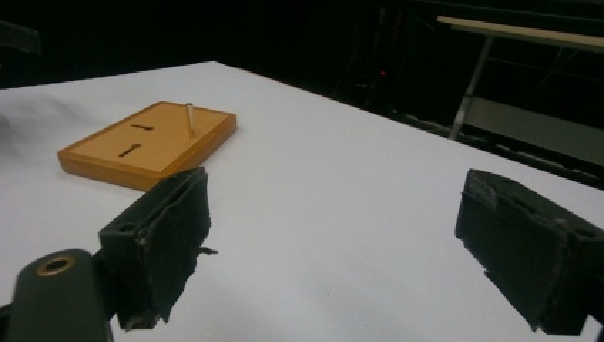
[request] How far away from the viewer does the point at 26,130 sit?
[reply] Its depth is about 37.2 centimeters.
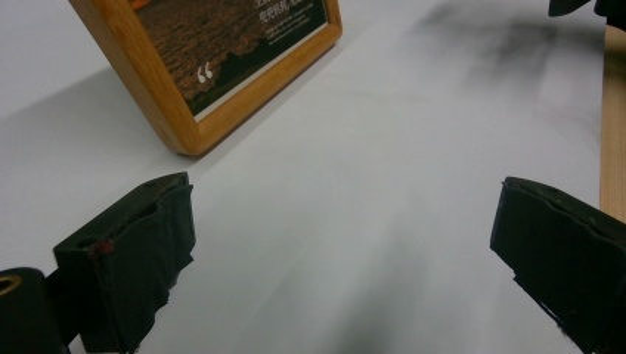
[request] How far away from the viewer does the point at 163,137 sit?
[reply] Its depth is about 16.5 centimeters.
